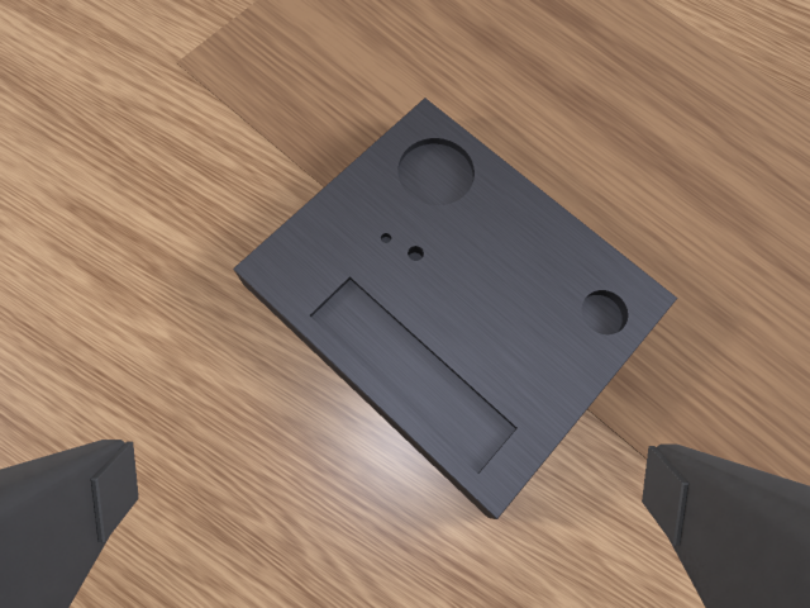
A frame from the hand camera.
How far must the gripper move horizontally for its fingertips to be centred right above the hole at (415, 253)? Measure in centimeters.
12
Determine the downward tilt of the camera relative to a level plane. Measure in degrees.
71
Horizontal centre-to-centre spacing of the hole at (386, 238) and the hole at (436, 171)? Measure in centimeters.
5
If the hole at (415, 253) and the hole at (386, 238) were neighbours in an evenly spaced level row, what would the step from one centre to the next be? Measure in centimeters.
2
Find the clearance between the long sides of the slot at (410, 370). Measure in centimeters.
3
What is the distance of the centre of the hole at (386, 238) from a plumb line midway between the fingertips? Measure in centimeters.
13
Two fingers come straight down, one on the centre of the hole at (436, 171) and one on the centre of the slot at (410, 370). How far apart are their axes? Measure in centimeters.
11
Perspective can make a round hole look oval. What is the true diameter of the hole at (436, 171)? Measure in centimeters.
4
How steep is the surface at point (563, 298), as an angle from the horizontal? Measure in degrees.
0
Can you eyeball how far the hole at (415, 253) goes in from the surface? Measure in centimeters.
1
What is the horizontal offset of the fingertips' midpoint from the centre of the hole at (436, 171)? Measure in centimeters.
17
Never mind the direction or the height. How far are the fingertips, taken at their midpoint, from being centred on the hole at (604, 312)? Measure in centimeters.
14
